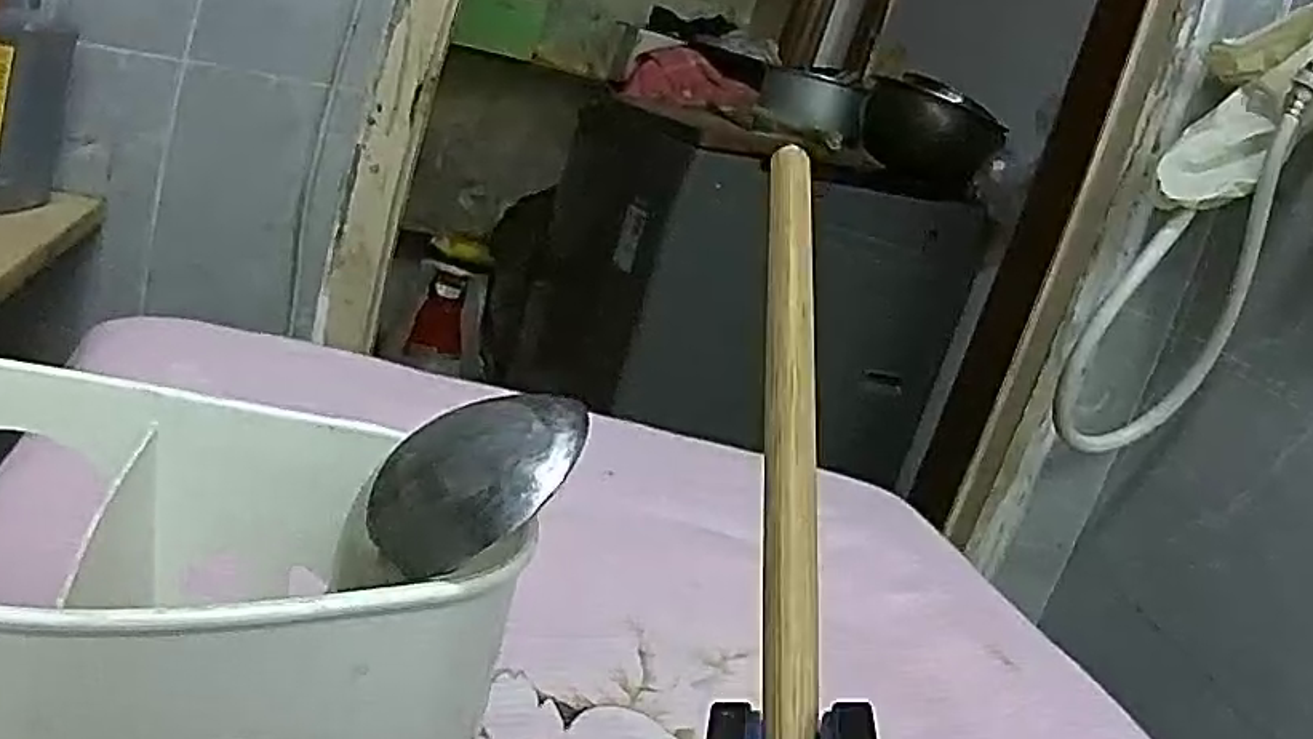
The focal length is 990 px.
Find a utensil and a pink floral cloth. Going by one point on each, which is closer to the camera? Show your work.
Utensil: pixel (483, 466), depth ≈ 13.3 cm
Pink floral cloth: pixel (616, 589), depth ≈ 38.1 cm
Depths: 13.3 < 38.1
Closer: utensil
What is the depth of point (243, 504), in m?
0.159
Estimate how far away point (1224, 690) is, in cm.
91.3
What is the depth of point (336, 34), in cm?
65.5
